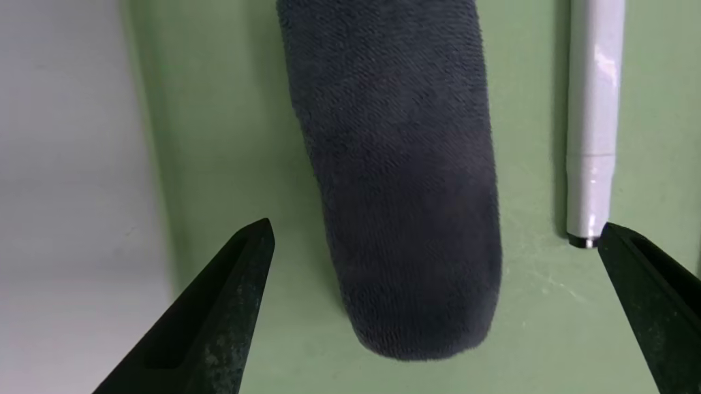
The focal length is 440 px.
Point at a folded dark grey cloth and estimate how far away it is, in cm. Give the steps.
Location: (394, 171)
Endpoints: (318, 184), (494, 165)
Span in pixels = √((494 − 318)² + (184 − 165)²) = 177 px
Actual span ≈ 5.3 cm
Distance from the camera = focal length × actual span ÷ span in pixels = 440 × 5.3 ÷ 177 = 13.2 cm
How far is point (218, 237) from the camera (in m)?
0.162
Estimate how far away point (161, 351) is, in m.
0.077
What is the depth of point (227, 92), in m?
0.151
